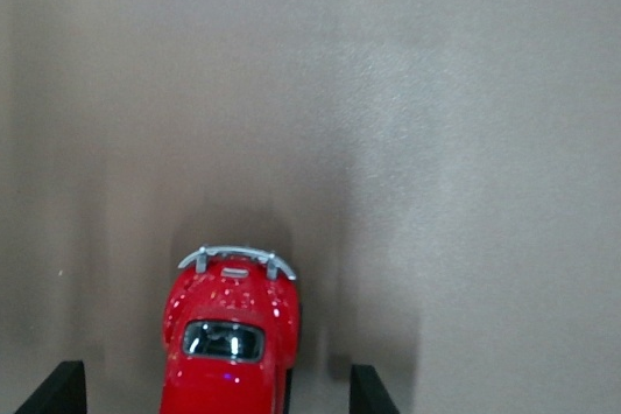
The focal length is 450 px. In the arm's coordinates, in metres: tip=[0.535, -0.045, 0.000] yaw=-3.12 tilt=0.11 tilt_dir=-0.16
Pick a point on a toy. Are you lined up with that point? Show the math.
Toy: at (230, 335)
Going straight down, the gripper lands at: (222, 376)
Gap right in the image ≈ 0.009 m
Gap up in the image ≈ 0.028 m
Image right, in the arm's axes = (cos(yaw), sin(yaw)) = (cos(-3.12), sin(-3.12)) = (-1.000, -0.022)
Image up, in the arm's axes = (-sin(yaw), cos(yaw)) = (0.022, -1.000)
Move = gap right × image right + gap up × image up = 0.009 × (-1.000, -0.022) + 0.028 × (0.022, -1.000) = (-0.008, -0.028) m
New position = tip + move = (0.535, -0.045) + (-0.008, -0.028) = (0.527, -0.073) m
Distance to move = √((-0.008)² + (-0.028)²) = 0.029 m
Lined up (within 0.02 m)? 0.029 ≥ 0.02, so no
